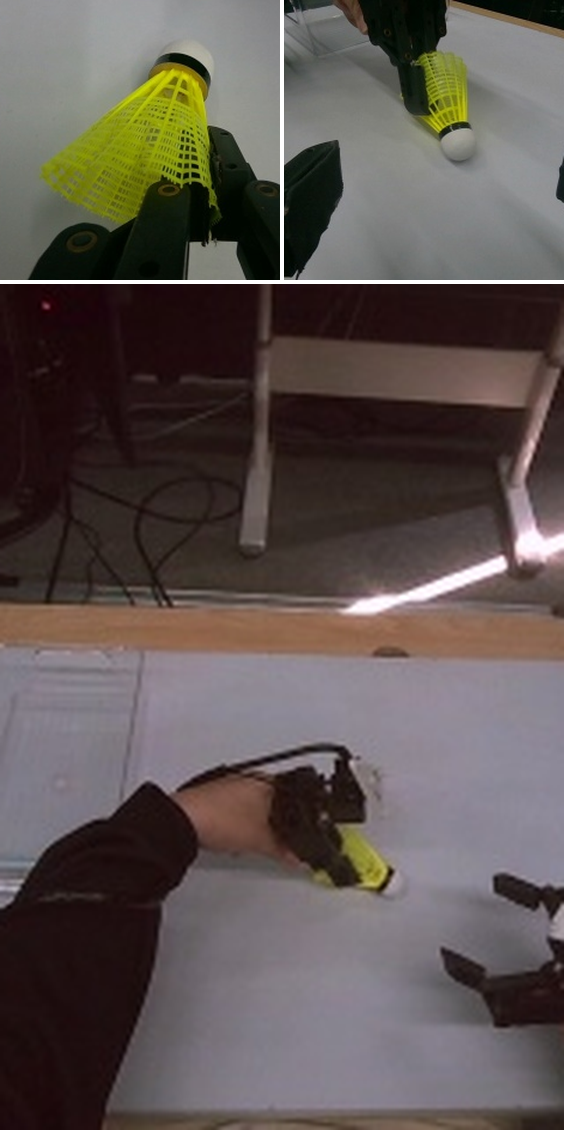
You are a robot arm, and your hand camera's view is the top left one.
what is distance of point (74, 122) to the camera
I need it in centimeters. Close to 13.0 cm.
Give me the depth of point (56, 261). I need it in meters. Approximately 0.056 m.
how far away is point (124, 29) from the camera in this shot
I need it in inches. 5.4 in from the camera.
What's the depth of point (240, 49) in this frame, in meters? That's 0.140 m.
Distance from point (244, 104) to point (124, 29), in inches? Around 3.0 in, point to point.
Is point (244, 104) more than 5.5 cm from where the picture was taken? Yes.
